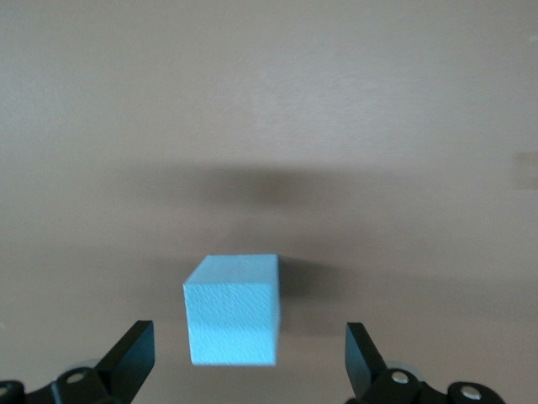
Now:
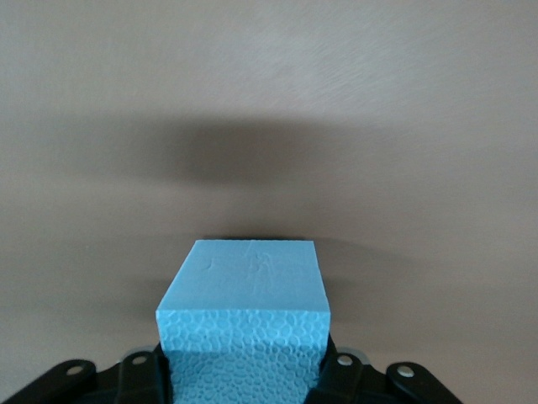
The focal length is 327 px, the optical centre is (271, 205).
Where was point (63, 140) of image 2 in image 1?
[137, 184]
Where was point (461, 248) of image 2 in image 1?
[390, 251]
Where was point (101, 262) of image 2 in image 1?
[155, 260]
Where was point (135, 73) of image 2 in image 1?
[181, 145]
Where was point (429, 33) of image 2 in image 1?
[353, 118]
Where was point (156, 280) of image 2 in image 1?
[190, 273]
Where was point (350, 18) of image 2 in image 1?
[305, 112]
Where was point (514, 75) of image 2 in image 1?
[408, 141]
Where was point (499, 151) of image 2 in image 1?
[407, 186]
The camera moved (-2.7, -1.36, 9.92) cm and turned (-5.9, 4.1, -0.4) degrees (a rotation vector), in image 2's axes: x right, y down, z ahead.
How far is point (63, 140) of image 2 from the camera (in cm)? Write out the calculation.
Match in image 1: (137, 184)
Lens distortion: small
Corrected for the turn = (137, 184) rotated by (5.9, -4.1, 0.4) degrees = (107, 147)
Parallax in x = 107 - 63 = 44 px
Pixels from centre = 107 - 271 = -164 px
Depth = (focal length * move right - pixels from centre * move ahead) / parallax = (327 * (-2.7) - (-164) * 9.92) / 44 = (-882.9 - (-1626.88)) / 44 = 743.98 / 44 = 16.9 cm
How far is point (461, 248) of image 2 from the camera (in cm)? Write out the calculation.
Match in image 1: (390, 251)
Lens distortion: small
Corrected for the turn = (390, 251) rotated by (5.9, -4.1, 0.4) degrees = (363, 217)
Parallax in x = 363 - 461 = -98 px
Pixels from centre = 363 - 271 = 92 px
Depth = (focal length * move right - pixels from centre * move ahead) / parallax = (327 * (-2.7) - 92 * 9.92) / (-98) = (-882.9 - 912.64) / (-98) = -1795.54 / (-98) = 18.3 cm
